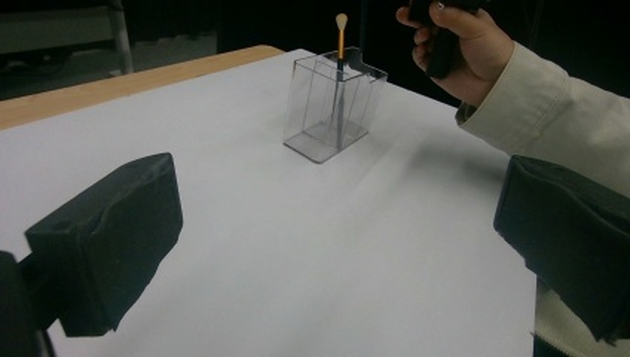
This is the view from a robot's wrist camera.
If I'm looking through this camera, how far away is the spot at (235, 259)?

Roughly 25.6 cm.

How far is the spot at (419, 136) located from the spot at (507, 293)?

approx 26.1 cm

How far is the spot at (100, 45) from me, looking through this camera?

195.4 cm or so.

